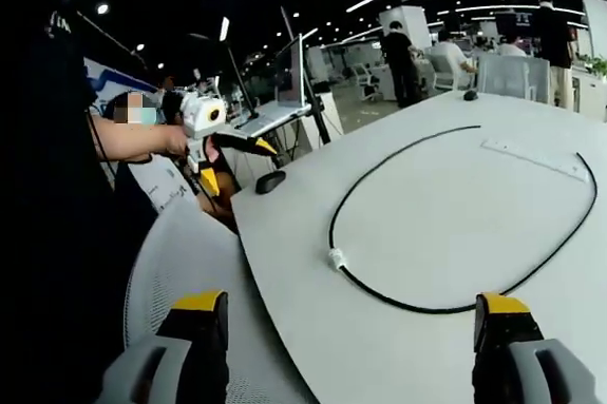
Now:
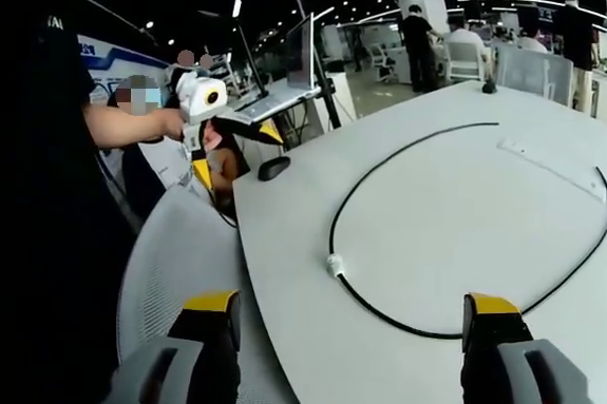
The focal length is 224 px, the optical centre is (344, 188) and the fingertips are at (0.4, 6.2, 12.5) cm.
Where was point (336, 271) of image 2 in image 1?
[338, 264]
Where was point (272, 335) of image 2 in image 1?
[280, 327]
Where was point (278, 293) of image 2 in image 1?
[282, 288]
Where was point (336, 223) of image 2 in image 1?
[334, 222]
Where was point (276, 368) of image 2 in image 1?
[285, 359]
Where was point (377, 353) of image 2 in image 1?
[382, 334]
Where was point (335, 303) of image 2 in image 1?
[338, 292]
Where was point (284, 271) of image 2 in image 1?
[287, 269]
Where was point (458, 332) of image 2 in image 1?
[458, 307]
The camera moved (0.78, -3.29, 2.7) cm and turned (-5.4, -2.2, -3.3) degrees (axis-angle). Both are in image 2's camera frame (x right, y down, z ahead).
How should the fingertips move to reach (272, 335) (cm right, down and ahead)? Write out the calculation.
Match in image 1: (280, 327)
Lens distortion: too large to triangulate
Estimated depth ≈ 22.2 cm
Right of the camera ≈ -8.8 cm
Down from the camera ≈ 18.2 cm
Offset = (right, down, depth) - fingertips = (-8.8, 18.2, 22.2) - (0.4, 6.2, 12.5) = (-9.2, 12.0, 9.7) cm
Is that point where the fingertips would close? no
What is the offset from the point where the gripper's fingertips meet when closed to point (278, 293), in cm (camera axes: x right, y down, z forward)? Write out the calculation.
Match in image 1: (282, 288)
Lens distortion: large, but it has little effect on this depth
Without the rotation = (282, 288) rotated by (5.4, 2.2, 3.3) degrees = (288, 260)
Disparity in y = 260 - 293 = -33 px
Pixels from centre = 260 - 188 = 72 px
Depth = (focal length * move down - pixels from centre * move ahead) / disparity = (224 * (-3.29) - 72 * 2.7) / (-33) = (-736.96 - 194.4) / (-33) = -931.36 / (-33) = 28.2 cm
Right of the camera ≈ -9.4 cm
Down from the camera ≈ 14.9 cm
Offset = (right, down, depth) - fingertips = (-9.4, 14.9, 28.2) - (0.4, 6.2, 12.5) = (-9.8, 8.7, 15.7) cm
Is that point where the fingertips would close? no
